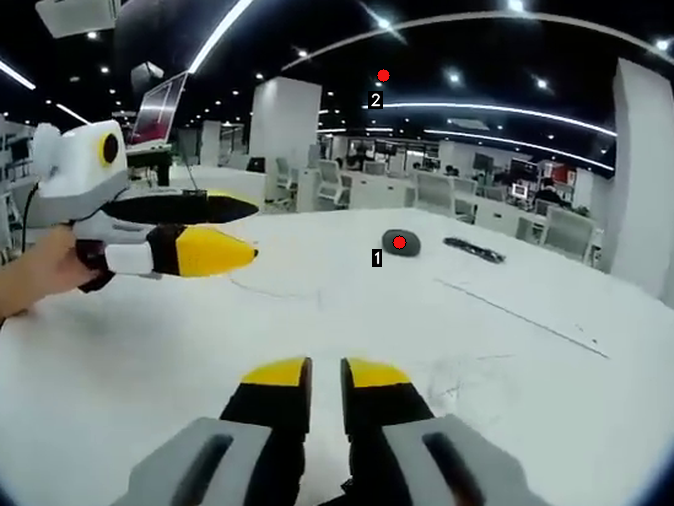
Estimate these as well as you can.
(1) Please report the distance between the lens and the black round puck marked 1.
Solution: ~0.47 m
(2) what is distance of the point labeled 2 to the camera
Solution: ~3.68 m
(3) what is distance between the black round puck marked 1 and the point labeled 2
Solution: ~4.47 m
